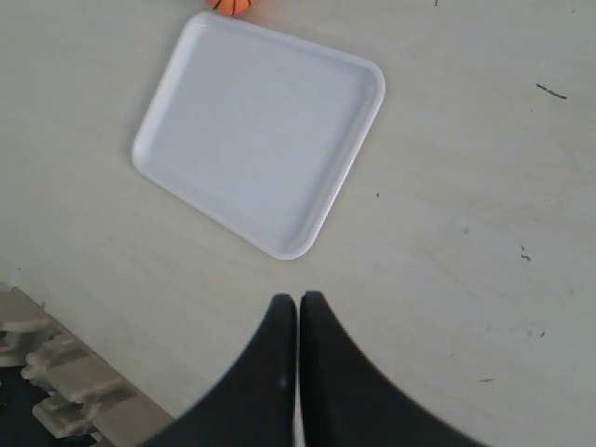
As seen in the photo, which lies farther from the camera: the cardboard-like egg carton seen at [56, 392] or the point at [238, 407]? The cardboard-like egg carton seen at [56, 392].
